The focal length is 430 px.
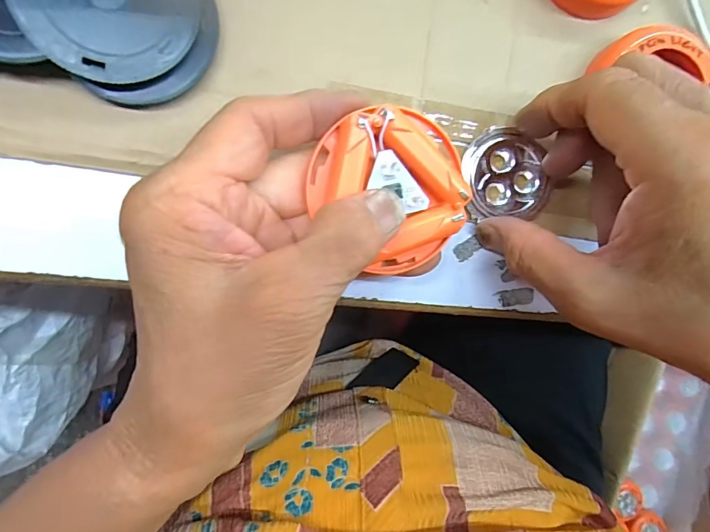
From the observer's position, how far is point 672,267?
0.474 feet

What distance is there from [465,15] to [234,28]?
0.109 m

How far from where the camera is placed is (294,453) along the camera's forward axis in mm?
238

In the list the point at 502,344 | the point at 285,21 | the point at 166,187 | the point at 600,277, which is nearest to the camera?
the point at 166,187

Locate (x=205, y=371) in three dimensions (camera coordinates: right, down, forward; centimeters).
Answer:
(-4.3, 3.0, 12.3)

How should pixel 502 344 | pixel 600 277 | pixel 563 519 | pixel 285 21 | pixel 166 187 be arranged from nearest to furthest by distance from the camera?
pixel 166 187 < pixel 600 277 < pixel 285 21 < pixel 563 519 < pixel 502 344

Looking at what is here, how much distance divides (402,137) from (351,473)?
0.175 metres

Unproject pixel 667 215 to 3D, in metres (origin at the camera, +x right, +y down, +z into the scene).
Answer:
(0.101, -0.016, 0.139)

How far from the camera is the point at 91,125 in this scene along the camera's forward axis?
184 millimetres

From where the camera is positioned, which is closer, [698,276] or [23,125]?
[698,276]

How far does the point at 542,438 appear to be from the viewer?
358mm

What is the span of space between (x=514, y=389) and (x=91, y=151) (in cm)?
35.9

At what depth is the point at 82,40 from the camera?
0.548 feet

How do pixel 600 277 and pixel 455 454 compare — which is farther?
pixel 455 454

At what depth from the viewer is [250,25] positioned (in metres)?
0.192

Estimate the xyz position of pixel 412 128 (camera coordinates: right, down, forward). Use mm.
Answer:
(22, -52, 164)

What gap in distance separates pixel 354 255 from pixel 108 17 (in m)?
0.141

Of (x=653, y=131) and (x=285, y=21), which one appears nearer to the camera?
(x=653, y=131)

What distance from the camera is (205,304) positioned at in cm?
12.6

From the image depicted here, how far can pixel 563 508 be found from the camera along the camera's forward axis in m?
0.243

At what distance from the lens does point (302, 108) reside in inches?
6.26

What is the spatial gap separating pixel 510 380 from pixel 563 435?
5.8 cm

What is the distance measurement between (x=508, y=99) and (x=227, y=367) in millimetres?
183
